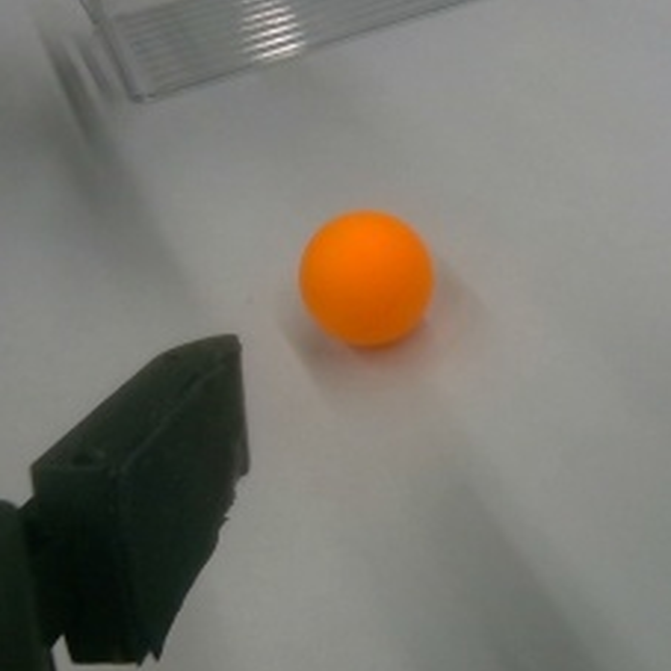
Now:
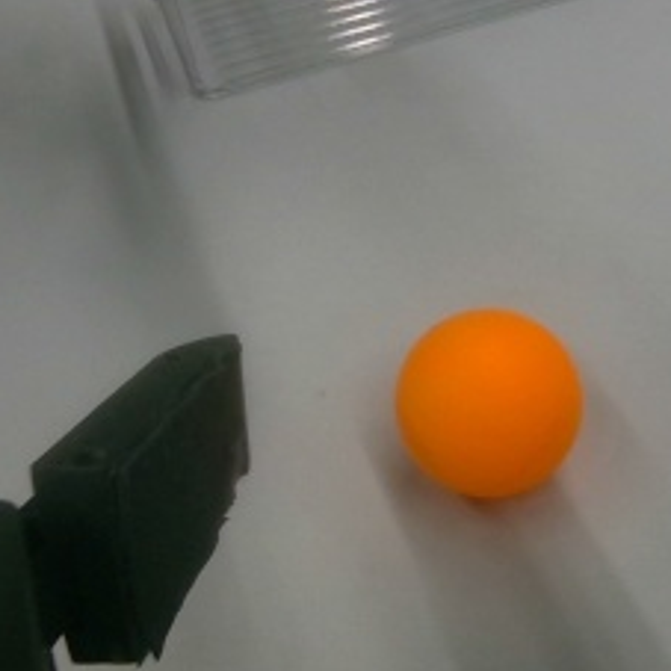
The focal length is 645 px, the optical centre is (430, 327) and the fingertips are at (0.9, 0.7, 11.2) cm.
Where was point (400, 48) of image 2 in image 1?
[303, 56]
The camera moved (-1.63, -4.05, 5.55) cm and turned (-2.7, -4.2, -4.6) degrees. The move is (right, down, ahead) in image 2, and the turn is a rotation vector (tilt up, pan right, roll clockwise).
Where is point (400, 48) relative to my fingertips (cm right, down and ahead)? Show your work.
Match in image 1: (303, 56)
Lens distortion: small
Without the rotation = (303, 56) rotated by (2.7, 4.2, 4.6) degrees = (373, 15)
Shift in y = 15 - 48 = -33 px
Pixels from centre = 15 - 327 = -312 px
Depth = (focal length · move down - pixels from centre · move ahead) / shift = (645 · (-4.05) - (-312) · 5.55) / (-33) = (-2612.25 - (-1731.6)) / (-33) = -880.65 / (-33) = 26.7 cm
Right of the camera = (x - centre x) · depth / focal length = (400 - 430) · 26.7 / 645 = -1.2 cm
Down from the camera = (y - centre y) · depth / focal length = (48 - 327) · 26.7 / 645 = -11.5 cm
From the fingertips = (right, down, depth) - fingertips = (-1.2, -11.5, 26.7) - (0.9, 0.7, 11.2) = (-2.1, -12.2, 15.5) cm
Is that point where the fingertips would close? no
